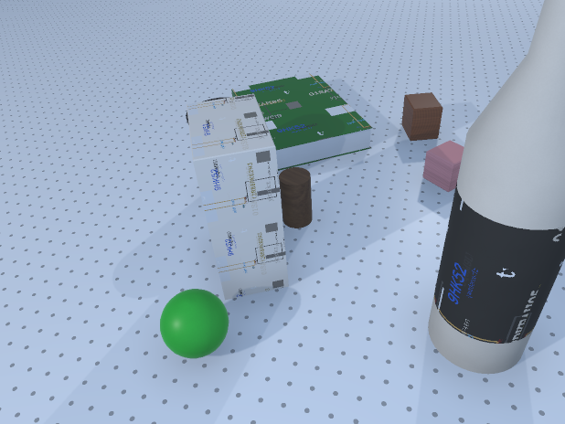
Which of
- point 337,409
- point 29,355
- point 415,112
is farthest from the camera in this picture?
point 415,112

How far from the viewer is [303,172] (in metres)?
0.490

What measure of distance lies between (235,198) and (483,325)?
207 mm

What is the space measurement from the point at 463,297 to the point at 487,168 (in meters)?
0.106

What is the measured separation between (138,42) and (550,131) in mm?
1029

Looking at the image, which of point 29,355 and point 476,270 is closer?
point 476,270

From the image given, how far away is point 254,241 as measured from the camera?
39.8 centimetres

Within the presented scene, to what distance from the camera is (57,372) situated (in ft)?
1.269

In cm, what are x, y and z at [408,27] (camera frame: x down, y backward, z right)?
(-41.0, -101.4, 27.9)

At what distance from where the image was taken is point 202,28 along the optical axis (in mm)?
1121

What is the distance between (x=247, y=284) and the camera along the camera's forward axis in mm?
429

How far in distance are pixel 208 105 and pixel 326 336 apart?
22.9 centimetres

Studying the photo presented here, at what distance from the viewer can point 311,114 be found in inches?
25.69

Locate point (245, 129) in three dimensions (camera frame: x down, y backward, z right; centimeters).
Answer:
(-6.7, -36.9, -3.0)

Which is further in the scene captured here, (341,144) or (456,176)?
(341,144)

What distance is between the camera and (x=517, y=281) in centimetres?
29.1

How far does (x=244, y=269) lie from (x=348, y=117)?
12.43 inches

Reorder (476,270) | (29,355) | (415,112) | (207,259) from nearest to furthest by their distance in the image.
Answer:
(476,270)
(29,355)
(207,259)
(415,112)

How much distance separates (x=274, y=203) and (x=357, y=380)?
15.7cm

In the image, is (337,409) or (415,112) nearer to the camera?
(337,409)

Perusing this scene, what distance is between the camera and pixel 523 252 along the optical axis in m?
0.276

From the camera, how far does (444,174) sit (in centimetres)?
53.3

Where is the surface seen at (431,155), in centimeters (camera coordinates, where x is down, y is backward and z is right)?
(-6.6, -53.8, 17.6)
